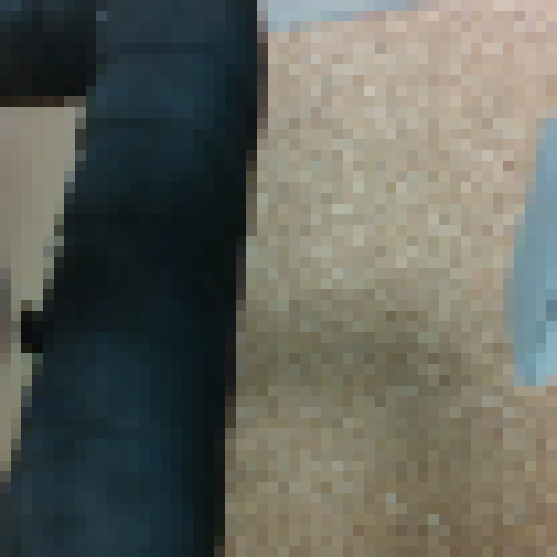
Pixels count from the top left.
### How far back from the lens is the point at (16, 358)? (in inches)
10.2 in

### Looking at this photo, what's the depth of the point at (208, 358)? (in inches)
6.0 in

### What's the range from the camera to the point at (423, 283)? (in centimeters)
33.6 cm

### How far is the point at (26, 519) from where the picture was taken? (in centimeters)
13.7 cm

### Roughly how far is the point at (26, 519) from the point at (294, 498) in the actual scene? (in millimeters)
174 mm

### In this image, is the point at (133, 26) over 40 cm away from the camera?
no

